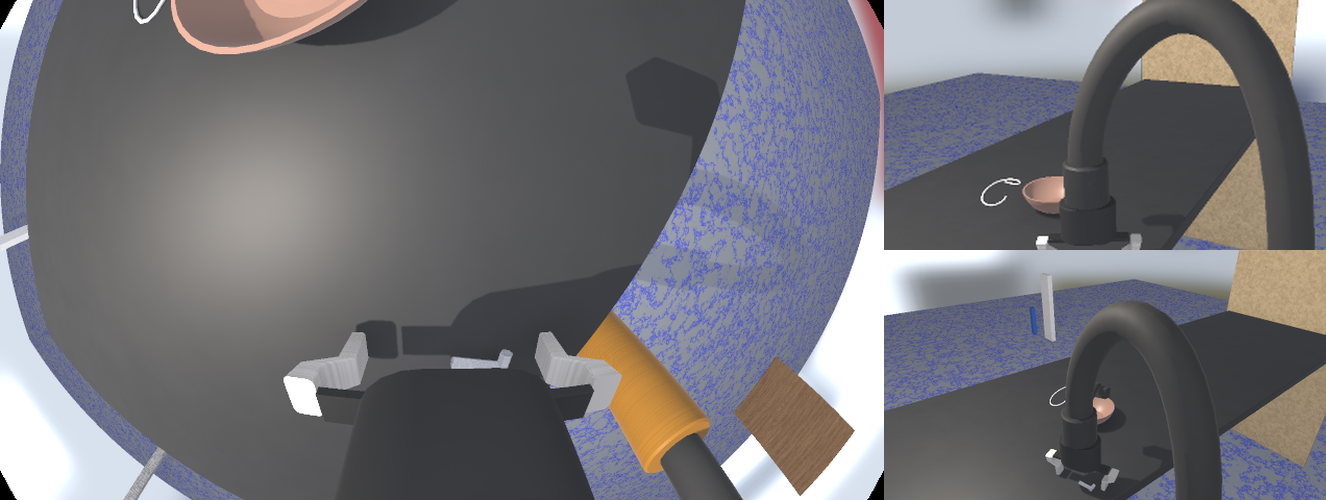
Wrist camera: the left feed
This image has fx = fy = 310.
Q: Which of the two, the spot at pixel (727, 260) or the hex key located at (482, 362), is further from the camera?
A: Farther: the spot at pixel (727, 260)
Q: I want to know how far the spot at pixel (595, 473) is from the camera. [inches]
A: I'd estimate 58.0 inches.
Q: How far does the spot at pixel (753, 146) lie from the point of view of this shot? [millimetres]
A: 830 millimetres or so.
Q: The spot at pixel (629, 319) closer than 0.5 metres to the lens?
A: no
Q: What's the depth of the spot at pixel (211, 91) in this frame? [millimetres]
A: Its depth is about 120 millimetres.
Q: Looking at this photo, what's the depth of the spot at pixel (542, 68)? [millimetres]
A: 124 millimetres from the camera.
